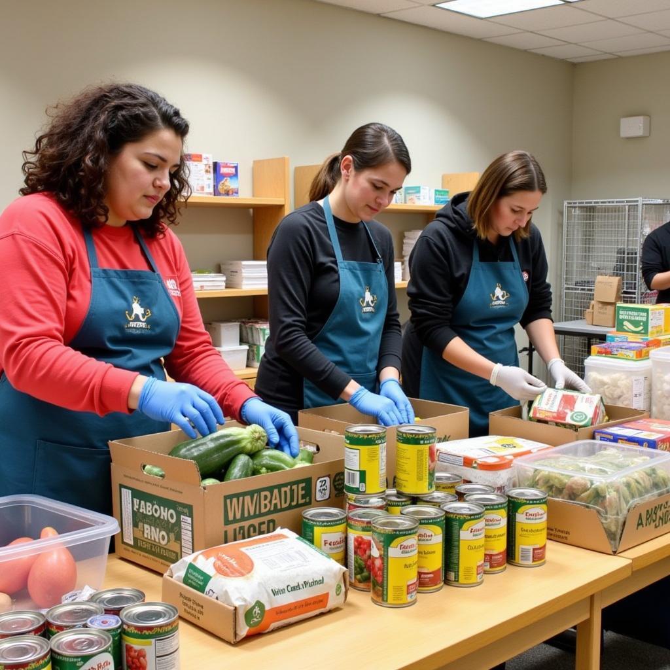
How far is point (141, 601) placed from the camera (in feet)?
3.64

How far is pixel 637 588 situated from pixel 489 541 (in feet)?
1.44

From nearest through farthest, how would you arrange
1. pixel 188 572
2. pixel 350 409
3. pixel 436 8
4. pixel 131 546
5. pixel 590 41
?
pixel 188 572
pixel 131 546
pixel 350 409
pixel 436 8
pixel 590 41

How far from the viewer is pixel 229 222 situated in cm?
483

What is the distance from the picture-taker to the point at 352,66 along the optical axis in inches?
213

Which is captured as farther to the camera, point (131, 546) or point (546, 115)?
point (546, 115)

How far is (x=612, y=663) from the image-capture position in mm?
2787

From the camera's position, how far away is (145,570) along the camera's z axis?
1.57 metres

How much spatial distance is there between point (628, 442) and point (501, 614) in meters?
0.77

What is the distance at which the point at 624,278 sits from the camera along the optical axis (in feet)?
21.0

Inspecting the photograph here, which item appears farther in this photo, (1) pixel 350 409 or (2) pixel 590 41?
(2) pixel 590 41

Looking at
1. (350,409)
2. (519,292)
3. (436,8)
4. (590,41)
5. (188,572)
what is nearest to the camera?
(188,572)

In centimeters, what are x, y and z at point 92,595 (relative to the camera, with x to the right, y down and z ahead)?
(-35, 37, 116)

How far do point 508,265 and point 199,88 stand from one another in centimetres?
262

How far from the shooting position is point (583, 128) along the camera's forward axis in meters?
7.26

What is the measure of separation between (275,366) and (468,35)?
450 centimetres

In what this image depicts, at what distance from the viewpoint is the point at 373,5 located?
521 cm

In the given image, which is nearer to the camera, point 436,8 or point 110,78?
point 110,78

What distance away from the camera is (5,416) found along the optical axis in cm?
172

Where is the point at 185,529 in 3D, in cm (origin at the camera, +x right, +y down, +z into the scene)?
(-27, 35, 146)

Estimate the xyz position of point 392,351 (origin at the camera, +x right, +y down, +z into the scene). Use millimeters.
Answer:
(183, 53, 2555)

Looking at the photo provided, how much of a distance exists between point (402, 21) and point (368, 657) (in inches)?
205

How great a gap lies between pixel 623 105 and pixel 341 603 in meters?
6.58
